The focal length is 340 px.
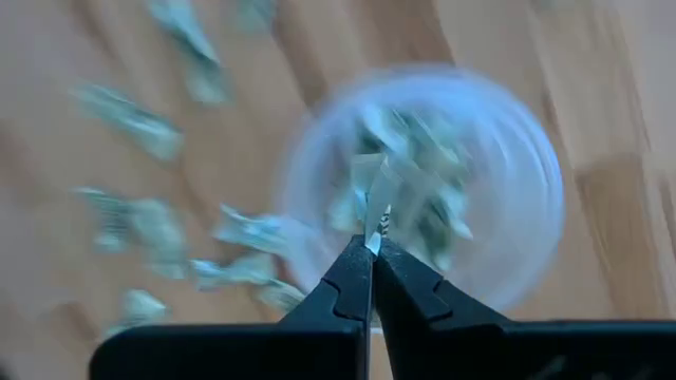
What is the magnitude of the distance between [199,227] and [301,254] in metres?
0.07

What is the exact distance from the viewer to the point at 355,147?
0.694 ft

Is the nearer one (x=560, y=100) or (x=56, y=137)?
(x=560, y=100)

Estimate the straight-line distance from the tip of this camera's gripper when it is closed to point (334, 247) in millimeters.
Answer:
122

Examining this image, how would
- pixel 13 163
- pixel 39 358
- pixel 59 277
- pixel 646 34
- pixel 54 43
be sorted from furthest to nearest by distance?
pixel 39 358, pixel 59 277, pixel 13 163, pixel 54 43, pixel 646 34

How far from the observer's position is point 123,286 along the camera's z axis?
0.25m

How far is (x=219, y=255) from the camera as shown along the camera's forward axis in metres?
0.24

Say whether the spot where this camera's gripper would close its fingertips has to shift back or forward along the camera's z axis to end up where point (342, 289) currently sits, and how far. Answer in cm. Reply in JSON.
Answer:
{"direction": "back", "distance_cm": 3.9}

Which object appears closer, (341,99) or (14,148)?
(341,99)

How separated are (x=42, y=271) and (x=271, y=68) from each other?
0.23 m

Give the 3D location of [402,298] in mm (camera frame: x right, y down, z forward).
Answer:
(12, 22, 71)

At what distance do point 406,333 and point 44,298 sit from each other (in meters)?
0.31

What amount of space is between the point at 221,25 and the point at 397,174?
0.14 metres

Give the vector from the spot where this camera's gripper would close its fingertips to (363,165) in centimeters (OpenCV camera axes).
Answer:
(0.2, -3.5, 10.3)

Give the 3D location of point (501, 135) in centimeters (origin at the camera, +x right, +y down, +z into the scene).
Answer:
(9.5, -3.4, 20.6)

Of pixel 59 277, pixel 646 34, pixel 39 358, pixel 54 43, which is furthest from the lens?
pixel 39 358

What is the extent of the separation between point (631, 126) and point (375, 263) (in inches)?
8.08

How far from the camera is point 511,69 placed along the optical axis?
0.645 ft

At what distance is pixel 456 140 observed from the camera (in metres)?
0.21

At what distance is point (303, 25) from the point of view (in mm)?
198

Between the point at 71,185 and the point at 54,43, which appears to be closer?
the point at 54,43

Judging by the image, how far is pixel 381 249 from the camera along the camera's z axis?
95 millimetres

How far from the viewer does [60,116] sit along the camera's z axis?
22.1 cm

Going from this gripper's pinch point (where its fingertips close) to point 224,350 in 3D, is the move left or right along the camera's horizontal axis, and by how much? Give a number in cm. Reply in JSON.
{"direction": "left", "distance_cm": 2.3}

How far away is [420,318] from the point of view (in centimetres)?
6.2

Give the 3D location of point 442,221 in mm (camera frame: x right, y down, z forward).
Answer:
(63, 19, 218)

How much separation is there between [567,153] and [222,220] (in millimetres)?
225
